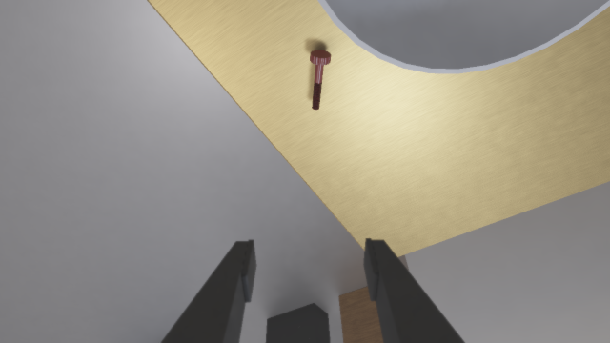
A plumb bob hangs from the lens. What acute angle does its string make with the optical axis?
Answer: About 41 deg.
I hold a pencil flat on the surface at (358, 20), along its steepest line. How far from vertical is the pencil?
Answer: About 26 deg.
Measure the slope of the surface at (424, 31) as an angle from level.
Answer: About 51 deg.
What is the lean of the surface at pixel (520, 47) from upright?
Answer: About 17 deg.
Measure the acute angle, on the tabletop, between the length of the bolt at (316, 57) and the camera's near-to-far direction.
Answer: About 5 deg.
